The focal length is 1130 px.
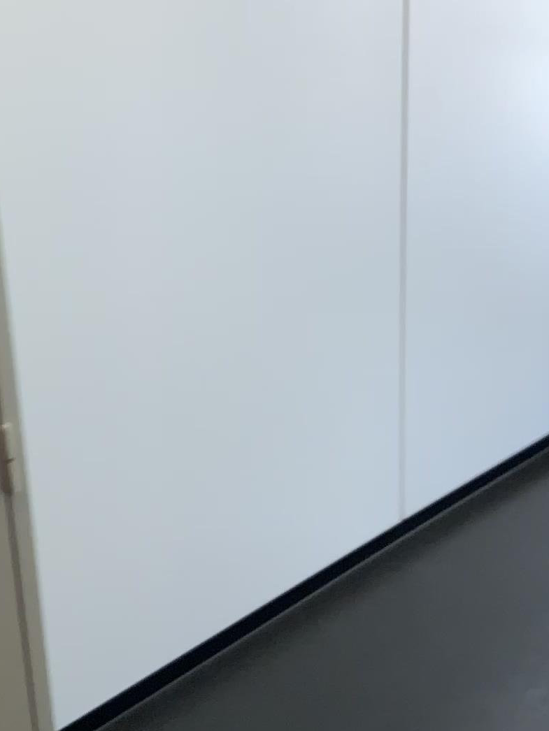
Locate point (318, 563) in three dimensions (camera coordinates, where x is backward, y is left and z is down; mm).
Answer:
(-2714, -102, 466)

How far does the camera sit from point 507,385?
3155 mm

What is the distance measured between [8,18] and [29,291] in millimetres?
454

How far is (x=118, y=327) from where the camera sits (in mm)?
2081

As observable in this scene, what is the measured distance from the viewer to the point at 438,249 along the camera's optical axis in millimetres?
2750

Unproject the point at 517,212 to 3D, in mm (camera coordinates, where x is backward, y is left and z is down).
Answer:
(-2968, -639, -403)

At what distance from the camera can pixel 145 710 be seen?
2.35 meters

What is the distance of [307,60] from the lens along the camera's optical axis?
2258 mm

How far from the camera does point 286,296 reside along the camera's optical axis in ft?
7.86

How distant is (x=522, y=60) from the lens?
2.82 metres

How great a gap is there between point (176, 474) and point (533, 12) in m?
1.48

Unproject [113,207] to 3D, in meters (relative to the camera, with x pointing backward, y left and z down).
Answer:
(-2.00, 0.29, -0.28)

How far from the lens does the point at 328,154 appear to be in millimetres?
2375

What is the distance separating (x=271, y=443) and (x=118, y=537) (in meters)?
0.43

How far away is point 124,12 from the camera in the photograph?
190 cm
